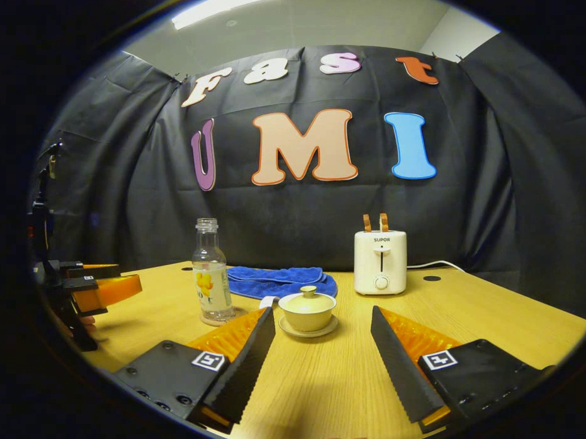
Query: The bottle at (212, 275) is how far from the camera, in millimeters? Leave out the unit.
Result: 303
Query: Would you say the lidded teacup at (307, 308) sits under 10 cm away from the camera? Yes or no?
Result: No.
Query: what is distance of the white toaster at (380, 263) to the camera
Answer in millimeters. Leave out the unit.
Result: 416
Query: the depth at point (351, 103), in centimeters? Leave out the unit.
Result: 64.5
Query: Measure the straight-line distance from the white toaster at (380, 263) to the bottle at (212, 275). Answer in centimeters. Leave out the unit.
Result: 35.5
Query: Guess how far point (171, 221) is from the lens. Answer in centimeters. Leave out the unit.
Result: 82.3
